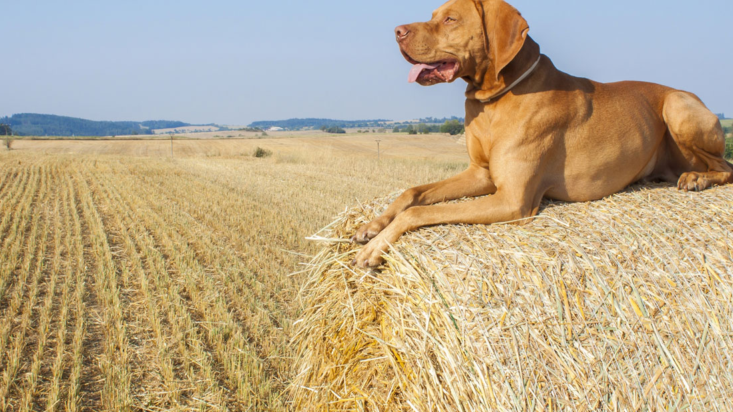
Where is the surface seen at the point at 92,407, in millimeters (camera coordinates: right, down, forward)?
(-2137, 1572, 4576)

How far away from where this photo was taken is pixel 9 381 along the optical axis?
15.7 feet

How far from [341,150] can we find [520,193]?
35084mm

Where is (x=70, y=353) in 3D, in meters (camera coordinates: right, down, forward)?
(-2.75, 1.37, 5.45)

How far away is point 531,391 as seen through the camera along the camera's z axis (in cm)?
246

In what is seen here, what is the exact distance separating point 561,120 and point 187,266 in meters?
6.03

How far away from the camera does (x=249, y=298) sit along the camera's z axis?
22.3 ft

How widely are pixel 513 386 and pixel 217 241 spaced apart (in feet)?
25.3

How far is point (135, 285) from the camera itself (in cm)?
751

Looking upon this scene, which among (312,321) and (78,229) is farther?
(78,229)

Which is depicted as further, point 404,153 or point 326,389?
point 404,153

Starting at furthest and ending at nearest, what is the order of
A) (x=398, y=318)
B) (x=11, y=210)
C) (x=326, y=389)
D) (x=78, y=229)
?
1. (x=11, y=210)
2. (x=78, y=229)
3. (x=326, y=389)
4. (x=398, y=318)

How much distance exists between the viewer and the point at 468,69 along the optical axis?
3.46 metres

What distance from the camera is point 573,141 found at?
356 centimetres

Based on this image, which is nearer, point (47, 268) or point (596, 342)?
point (596, 342)

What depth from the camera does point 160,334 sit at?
5820 mm

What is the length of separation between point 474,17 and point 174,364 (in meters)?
3.96

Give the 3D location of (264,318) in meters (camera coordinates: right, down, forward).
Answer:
(-1.08, 1.19, 6.14)

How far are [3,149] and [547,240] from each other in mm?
53174

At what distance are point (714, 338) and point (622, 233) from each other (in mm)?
755

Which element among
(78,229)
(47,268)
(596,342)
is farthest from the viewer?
(78,229)

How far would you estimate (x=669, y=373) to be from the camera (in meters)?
2.51

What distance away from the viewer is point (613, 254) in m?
2.95
